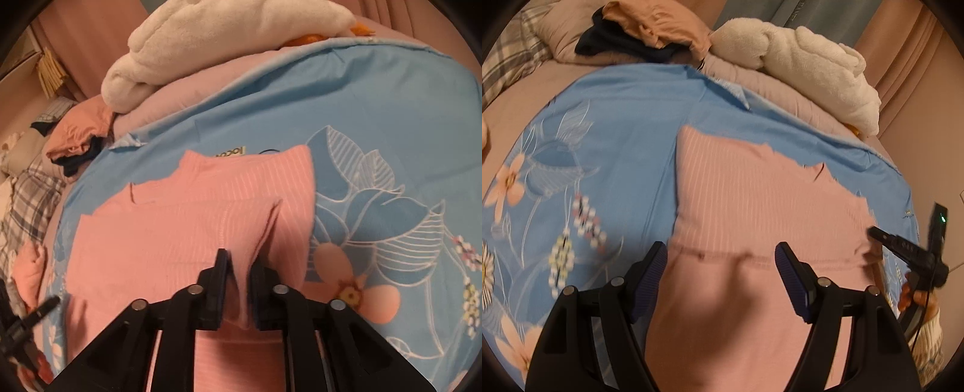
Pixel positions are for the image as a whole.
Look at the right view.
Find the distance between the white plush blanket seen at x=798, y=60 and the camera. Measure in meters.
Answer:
0.312 m
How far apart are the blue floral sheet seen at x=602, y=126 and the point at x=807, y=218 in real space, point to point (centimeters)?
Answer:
30.4 cm
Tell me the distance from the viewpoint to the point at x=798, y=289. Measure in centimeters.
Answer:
7.5 cm
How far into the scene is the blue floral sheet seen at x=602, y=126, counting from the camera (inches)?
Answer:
7.7 in
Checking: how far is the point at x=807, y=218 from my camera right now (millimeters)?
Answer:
231 mm
